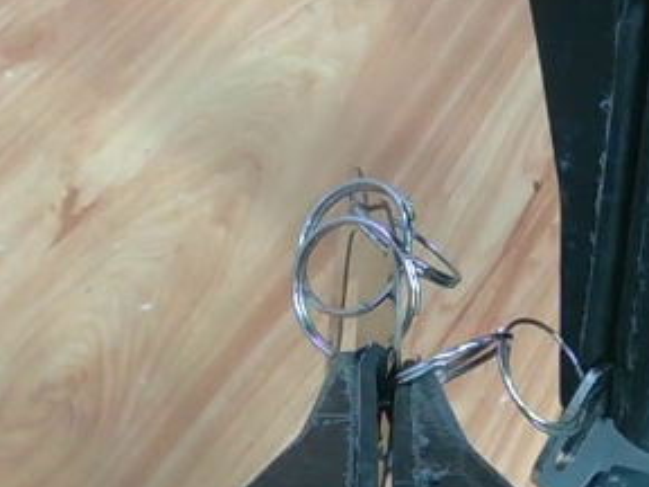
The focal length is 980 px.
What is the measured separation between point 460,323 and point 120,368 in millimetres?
122

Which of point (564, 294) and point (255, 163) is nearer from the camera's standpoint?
point (564, 294)

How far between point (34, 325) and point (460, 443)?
244 millimetres

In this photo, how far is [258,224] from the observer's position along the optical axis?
360mm

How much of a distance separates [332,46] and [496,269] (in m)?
0.117

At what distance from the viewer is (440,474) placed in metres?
0.097

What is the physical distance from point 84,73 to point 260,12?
3.09 inches

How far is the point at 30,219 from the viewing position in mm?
344

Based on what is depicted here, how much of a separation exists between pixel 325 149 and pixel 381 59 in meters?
0.055

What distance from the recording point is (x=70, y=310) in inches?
13.02

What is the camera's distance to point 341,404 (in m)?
0.120

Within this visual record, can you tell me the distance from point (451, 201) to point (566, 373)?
23.2cm

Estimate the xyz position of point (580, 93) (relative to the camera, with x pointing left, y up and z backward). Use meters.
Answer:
(-0.037, 0.021, -0.137)

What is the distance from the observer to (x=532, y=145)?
0.405 meters

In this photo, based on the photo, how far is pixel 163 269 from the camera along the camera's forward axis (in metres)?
0.345

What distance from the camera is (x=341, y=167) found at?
0.380 meters

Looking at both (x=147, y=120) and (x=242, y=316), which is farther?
(x=147, y=120)

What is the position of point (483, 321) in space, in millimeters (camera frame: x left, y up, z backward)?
(-59, -29, -360)

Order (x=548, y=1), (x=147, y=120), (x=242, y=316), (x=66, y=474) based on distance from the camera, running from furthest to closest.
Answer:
(x=147, y=120), (x=242, y=316), (x=66, y=474), (x=548, y=1)

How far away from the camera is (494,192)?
1.276 ft

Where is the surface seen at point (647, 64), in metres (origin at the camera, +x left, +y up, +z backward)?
(-0.044, 0.024, -0.131)

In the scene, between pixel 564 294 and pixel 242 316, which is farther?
pixel 242 316

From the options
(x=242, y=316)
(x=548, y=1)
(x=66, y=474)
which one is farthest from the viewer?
(x=242, y=316)
